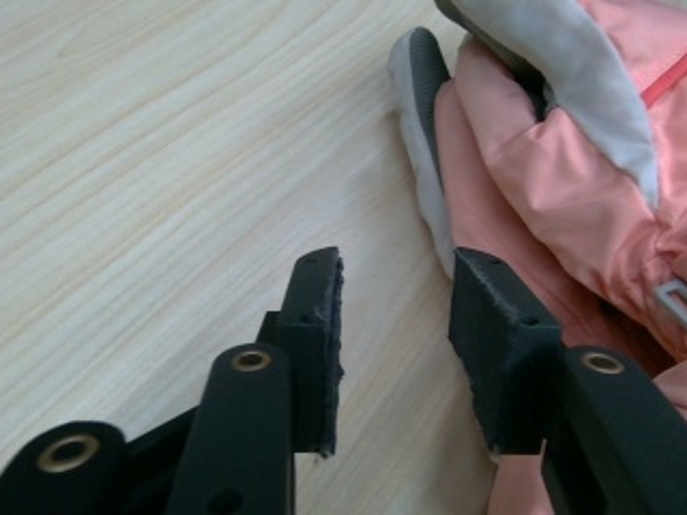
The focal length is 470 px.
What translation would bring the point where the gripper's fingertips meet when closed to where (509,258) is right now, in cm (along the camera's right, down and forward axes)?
(4.8, -0.7, 5.5)

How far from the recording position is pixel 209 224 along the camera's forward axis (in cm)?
18.4

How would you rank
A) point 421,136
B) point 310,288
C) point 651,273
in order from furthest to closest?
point 421,136 → point 651,273 → point 310,288

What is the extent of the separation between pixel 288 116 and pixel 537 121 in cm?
10.7

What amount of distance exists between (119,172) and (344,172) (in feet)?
0.30

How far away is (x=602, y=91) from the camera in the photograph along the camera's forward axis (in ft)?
0.46

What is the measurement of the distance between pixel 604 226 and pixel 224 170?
14.4 centimetres

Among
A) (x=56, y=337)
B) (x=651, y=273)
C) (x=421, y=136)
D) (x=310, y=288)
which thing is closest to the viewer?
(x=310, y=288)

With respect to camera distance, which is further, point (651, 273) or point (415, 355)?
point (415, 355)

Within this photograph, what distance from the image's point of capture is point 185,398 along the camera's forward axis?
0.15m

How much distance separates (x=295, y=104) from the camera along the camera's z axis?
0.22 m

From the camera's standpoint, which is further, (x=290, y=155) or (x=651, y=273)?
(x=290, y=155)

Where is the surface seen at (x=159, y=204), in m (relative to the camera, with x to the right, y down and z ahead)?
(-0.073, -0.021, 0.187)

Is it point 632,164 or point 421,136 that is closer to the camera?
point 632,164

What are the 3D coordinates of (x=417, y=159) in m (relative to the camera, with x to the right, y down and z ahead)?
(0.030, -0.040, 0.190)

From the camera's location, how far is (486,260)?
0.10m

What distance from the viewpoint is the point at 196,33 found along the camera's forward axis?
232 millimetres

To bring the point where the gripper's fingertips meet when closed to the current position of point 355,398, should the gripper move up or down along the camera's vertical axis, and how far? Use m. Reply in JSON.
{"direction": "down", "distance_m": 0.040}

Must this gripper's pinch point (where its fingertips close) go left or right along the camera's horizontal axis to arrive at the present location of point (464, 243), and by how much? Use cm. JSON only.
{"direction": "right", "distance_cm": 3.2}

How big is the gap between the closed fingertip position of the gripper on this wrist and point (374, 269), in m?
0.07

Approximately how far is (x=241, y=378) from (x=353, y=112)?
0.562 ft

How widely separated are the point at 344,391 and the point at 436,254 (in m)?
0.07

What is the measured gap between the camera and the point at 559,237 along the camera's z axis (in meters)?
0.15

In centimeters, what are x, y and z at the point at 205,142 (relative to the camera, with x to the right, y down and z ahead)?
(-5.9, -4.9, 20.2)

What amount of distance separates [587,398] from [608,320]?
117 mm

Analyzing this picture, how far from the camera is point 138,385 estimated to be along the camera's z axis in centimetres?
15.5

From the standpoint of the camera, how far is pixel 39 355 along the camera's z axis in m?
0.16
